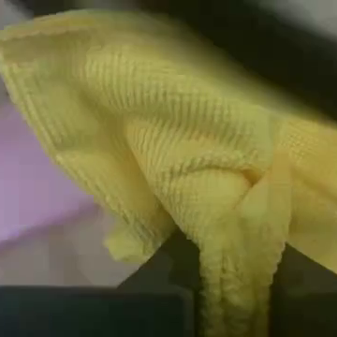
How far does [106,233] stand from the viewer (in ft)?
0.509

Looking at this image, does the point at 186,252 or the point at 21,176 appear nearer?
the point at 186,252

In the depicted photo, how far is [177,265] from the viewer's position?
66mm

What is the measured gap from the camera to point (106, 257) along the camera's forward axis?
15.4cm

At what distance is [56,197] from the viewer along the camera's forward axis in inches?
6.45

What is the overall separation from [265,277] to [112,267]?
0.104m

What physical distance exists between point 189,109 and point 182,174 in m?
0.019

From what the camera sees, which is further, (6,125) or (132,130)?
(6,125)

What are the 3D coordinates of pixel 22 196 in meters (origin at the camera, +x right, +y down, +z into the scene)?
(-0.079, 0.015, 0.169)

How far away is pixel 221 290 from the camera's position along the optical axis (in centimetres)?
6.7

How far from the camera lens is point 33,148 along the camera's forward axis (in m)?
0.171

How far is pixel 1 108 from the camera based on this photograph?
0.179 metres

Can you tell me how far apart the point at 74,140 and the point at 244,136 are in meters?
0.053

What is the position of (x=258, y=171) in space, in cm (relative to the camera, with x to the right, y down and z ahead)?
(2.7, 0.1, 8.8)

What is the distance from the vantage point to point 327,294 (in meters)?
0.041

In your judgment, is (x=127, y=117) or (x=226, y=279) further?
(x=127, y=117)
